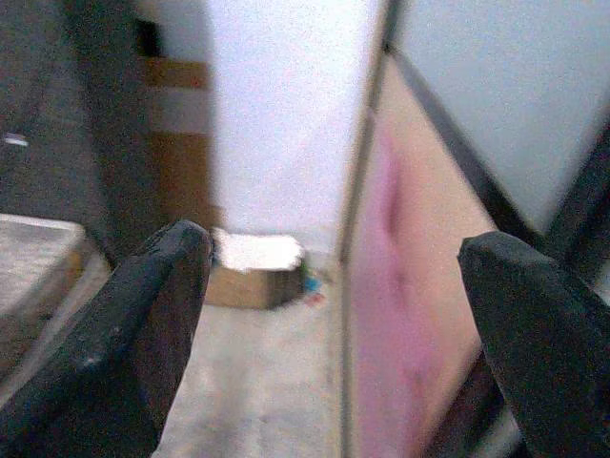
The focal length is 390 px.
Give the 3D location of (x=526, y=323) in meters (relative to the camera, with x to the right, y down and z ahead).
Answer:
(0.042, 0.019, 0.073)

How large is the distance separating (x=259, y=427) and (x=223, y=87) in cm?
80.8

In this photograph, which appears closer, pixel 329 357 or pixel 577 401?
pixel 577 401

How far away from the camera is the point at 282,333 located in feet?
3.43

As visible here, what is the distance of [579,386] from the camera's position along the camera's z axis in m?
0.06

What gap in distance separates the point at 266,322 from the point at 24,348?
60.2 cm

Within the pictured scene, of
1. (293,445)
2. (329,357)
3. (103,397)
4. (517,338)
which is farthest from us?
(329,357)

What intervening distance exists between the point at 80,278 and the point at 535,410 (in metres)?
0.74

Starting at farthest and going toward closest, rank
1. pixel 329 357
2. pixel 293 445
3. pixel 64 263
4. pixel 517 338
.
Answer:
pixel 329 357 > pixel 293 445 > pixel 64 263 > pixel 517 338

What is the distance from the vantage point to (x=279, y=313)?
110.1cm

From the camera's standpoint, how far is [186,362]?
0.08 metres

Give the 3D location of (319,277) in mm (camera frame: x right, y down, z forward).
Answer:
(46, 167, 1247)

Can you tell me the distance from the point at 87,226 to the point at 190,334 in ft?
2.46

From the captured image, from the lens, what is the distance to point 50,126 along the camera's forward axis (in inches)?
24.70

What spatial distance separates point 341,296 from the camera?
3.677ft

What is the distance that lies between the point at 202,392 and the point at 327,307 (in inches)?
16.45

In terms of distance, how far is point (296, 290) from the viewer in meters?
1.16

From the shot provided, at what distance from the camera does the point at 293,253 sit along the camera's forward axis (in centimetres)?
116.4

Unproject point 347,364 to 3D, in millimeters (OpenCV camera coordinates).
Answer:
(97, 322, 892)

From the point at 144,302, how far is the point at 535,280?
0.226ft

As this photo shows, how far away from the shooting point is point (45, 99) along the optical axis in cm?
60.2

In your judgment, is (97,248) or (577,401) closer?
(577,401)

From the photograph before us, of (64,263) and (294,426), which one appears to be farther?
(294,426)
